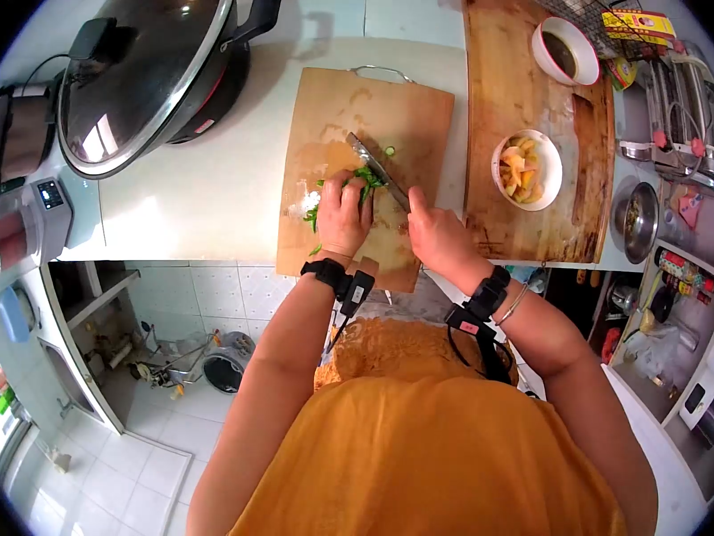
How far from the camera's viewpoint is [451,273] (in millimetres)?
320

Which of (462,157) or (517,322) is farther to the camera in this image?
(462,157)

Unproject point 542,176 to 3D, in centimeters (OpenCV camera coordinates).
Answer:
(30.3, -15.3, 35.8)

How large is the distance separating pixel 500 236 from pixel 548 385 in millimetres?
277

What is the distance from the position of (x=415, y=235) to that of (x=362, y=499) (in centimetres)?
29.8

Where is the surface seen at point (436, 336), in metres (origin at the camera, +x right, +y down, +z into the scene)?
(0.120, 0.104, 0.397)

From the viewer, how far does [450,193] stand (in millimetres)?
437

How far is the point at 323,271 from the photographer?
0.38 m

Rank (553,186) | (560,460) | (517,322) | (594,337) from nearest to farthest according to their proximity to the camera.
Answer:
(560,460) → (517,322) → (553,186) → (594,337)

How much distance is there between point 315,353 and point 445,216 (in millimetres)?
237

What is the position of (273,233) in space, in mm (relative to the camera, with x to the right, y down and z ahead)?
(-141, -58, 448)

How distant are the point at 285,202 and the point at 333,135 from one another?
0.13m

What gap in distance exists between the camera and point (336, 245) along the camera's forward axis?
403mm

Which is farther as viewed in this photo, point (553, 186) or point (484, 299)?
point (553, 186)

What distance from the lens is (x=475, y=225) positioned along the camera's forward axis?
442mm

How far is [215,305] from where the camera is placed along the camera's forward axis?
133.8cm

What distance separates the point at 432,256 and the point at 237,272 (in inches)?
45.26

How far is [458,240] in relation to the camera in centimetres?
31.8

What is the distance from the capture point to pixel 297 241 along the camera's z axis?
44.7cm

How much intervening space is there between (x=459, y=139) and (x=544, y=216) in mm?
224

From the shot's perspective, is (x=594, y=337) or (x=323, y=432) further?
(x=594, y=337)

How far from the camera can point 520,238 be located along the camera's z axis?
1.463 ft

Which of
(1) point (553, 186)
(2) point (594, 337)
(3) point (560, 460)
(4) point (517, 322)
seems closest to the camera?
(3) point (560, 460)
